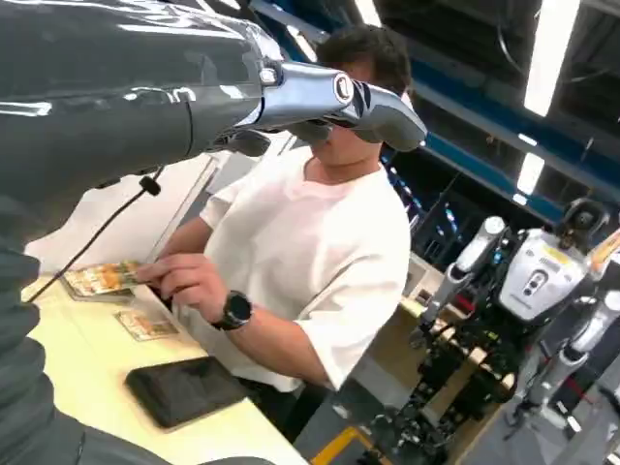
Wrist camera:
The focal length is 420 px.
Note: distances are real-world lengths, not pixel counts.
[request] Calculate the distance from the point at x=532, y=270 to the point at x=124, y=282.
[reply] 168 centimetres.
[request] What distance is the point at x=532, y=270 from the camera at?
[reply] 177 centimetres.
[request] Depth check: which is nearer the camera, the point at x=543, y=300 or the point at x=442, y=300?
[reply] The point at x=543, y=300.
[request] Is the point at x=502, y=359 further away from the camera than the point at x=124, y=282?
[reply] Yes.
